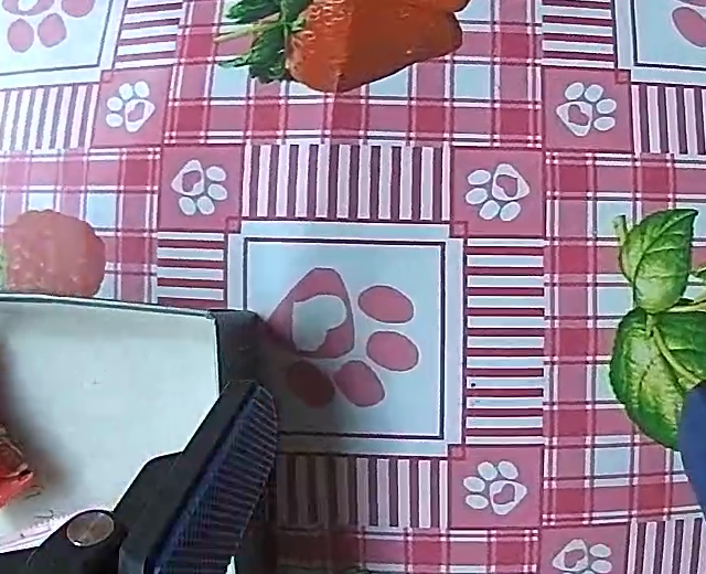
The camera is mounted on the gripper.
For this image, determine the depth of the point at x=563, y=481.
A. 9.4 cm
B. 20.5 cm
B.
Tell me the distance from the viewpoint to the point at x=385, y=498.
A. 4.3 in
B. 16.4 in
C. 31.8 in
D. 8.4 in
D.
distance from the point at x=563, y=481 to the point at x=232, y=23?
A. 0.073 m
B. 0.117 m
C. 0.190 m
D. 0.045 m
C.
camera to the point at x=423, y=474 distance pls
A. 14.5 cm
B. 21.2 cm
B.
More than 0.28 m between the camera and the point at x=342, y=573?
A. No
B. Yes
A.
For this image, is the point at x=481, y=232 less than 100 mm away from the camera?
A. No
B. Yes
A.
